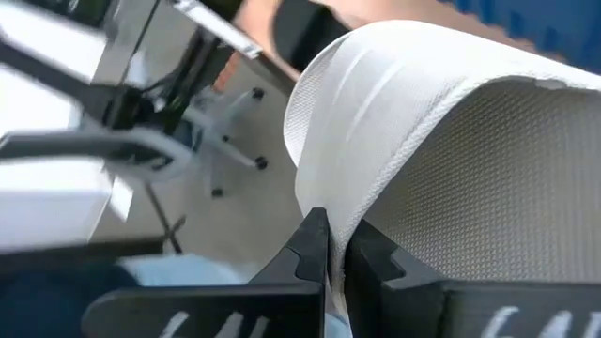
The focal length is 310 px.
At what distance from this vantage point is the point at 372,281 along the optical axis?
0.065 m

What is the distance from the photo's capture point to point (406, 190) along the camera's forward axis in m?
0.146

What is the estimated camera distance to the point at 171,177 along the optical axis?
56.83 inches

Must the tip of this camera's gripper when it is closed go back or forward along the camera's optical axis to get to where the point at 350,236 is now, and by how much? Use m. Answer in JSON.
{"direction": "back", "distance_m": 0.026}

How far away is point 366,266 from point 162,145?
4.382 ft

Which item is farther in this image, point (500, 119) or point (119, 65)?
point (119, 65)

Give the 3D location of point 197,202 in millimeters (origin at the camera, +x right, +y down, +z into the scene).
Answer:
(-721, 219, 2021)

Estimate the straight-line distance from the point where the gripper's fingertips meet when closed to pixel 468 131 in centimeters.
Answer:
6.9

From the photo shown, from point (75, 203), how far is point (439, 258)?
3.270 m

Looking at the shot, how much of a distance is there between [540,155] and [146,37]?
3.164 meters

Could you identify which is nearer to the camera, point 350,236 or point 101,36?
point 350,236

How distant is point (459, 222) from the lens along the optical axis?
13.9 centimetres

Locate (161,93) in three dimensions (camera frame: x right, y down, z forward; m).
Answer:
(-0.316, -0.166, 0.665)

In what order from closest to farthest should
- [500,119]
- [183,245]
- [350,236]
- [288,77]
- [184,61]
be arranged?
[350,236] → [500,119] → [288,77] → [184,61] → [183,245]

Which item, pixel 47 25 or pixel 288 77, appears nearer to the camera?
pixel 288 77

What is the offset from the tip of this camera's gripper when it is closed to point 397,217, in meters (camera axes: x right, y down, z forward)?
(0.034, 0.005, 0.041)

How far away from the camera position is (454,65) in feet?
0.261

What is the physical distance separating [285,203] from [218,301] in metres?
1.558

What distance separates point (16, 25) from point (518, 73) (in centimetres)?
371.9

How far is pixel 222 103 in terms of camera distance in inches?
65.81

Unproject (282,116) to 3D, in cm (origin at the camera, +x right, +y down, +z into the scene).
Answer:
(-12.8, -27.9, 162.6)

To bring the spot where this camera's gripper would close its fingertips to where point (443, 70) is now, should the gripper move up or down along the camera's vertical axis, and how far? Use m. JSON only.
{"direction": "up", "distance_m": 0.044}

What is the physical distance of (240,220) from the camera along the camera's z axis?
1.768 m

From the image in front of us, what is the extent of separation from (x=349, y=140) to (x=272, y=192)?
1548mm

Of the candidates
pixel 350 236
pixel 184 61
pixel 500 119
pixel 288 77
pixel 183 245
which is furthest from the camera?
pixel 183 245

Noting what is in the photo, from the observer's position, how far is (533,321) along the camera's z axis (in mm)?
36

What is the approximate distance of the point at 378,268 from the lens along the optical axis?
6.5cm
